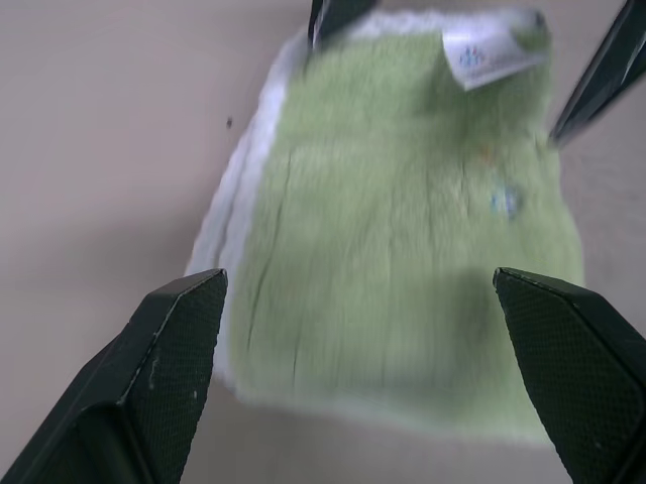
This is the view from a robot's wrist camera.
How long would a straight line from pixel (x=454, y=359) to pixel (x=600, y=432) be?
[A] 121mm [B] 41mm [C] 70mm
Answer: B
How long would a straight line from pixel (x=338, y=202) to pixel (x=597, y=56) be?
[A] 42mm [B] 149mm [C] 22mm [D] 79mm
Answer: D
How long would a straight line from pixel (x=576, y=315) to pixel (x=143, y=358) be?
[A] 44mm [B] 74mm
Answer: B
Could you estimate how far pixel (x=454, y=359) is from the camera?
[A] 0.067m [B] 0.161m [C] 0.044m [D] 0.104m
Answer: D
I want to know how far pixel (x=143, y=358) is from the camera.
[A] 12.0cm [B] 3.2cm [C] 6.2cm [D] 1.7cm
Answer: C
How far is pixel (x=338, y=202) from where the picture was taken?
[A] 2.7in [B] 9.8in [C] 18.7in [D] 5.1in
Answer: D
